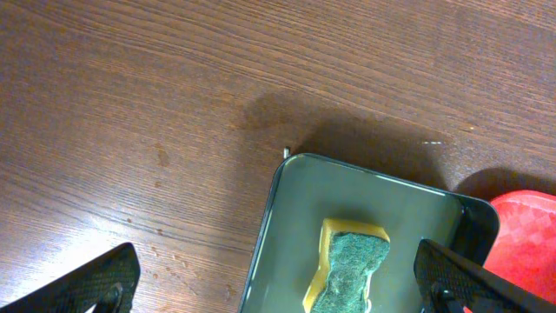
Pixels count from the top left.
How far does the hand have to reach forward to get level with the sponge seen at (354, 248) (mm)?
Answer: Roughly 112 mm ahead of the tips.
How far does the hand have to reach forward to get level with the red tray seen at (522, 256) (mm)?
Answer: Roughly 133 mm ahead of the tips.
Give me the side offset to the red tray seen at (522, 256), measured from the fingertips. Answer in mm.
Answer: It comes to 240 mm right.
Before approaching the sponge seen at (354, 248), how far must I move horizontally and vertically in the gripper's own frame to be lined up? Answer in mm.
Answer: Move 65 mm right and 105 mm down.
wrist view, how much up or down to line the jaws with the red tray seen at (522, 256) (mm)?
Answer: Just 136 mm down.
